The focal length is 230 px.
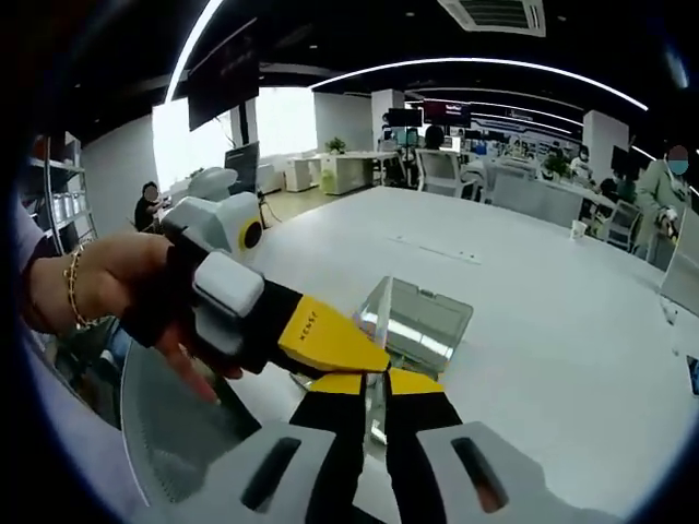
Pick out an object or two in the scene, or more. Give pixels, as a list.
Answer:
- thin clear divider (379, 311)
- white table (568, 306)
- bracelet (72, 286)

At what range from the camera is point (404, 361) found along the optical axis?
28.8 cm

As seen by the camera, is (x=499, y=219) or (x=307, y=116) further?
(x=307, y=116)

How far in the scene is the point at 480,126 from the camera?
4.91 meters

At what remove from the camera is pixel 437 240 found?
0.69 m

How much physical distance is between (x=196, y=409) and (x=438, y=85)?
6.71 m

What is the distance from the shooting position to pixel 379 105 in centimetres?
508.7

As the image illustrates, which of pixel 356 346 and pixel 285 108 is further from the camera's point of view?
pixel 285 108

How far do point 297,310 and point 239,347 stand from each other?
3.7 cm

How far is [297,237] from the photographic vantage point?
0.76m

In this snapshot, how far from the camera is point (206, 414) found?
0.707 ft

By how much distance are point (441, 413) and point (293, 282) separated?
51.4 centimetres

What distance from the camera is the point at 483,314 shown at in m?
0.41

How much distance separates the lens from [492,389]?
0.884 feet

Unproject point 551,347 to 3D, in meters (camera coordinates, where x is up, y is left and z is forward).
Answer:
(-0.150, -0.341, 0.305)

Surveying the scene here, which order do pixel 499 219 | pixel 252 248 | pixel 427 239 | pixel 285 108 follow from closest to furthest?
pixel 252 248, pixel 427 239, pixel 499 219, pixel 285 108

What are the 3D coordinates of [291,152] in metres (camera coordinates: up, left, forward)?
(2.636, 1.748, 4.625)

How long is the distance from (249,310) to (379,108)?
6.63m
